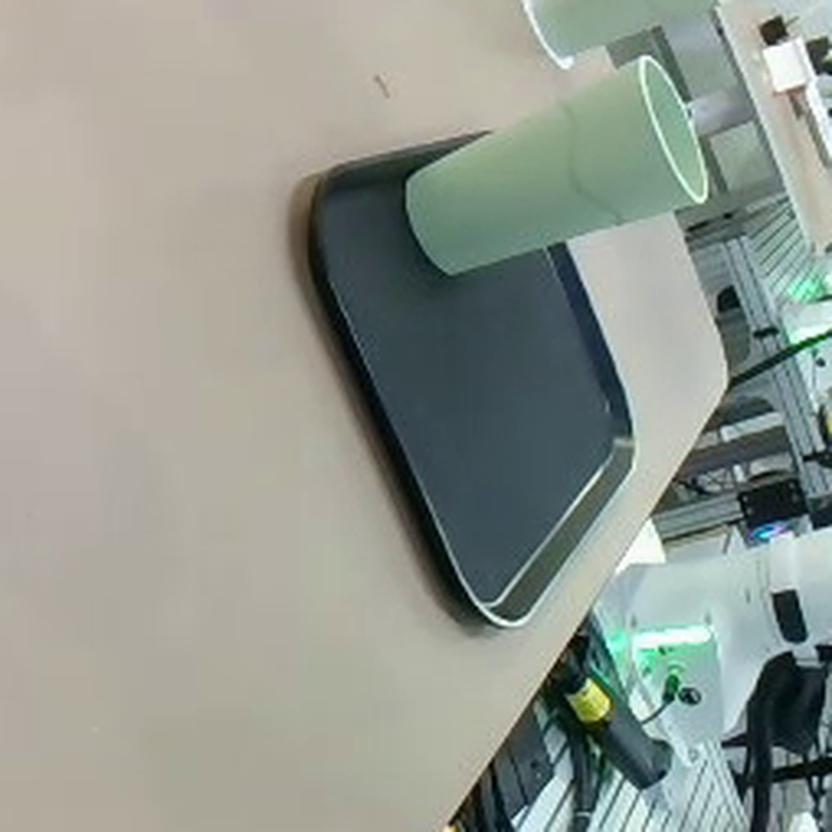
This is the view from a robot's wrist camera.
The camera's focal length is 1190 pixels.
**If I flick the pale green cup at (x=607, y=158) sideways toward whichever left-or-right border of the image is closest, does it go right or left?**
right

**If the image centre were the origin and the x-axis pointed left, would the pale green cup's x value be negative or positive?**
negative

